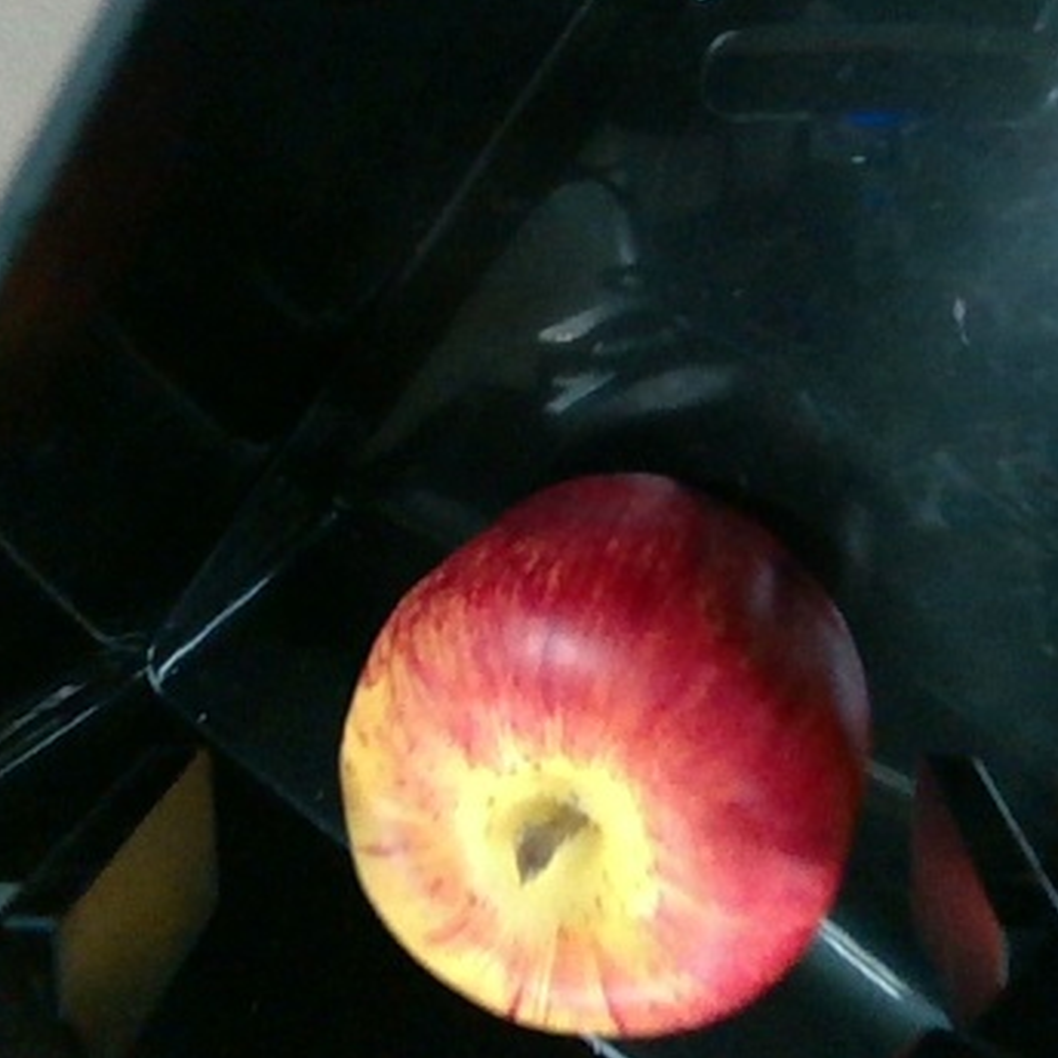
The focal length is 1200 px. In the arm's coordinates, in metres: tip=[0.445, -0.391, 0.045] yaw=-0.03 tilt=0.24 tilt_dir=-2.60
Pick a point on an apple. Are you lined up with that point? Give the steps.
Apple: at (604, 745)
Where the gripper would land: (562, 817)
Error right in the picture: about 0.010 m
Error up in the picture: about 0.023 m
Picture right, in the arm's axes = (cos(yaw), sin(yaw)) = (cos(-0.03), sin(-0.03)) = (1.000, -0.030)
Picture up, in the arm's axes = (-sin(yaw), cos(yaw)) = (0.030, 1.000)
Move = error right * picture right + error up * picture up = 0.010 * (1.000, -0.030) + 0.023 * (0.030, 1.000) = (0.011, 0.023) m
New position = tip + move = (0.445, -0.391) + (0.011, 0.023) = (0.456, -0.368) m
Distance to move = sqrt(0.011^2 + 0.023^2) = 0.025 m
Lined up (within 0.02 m)? 0.025 >= 0.02, so no
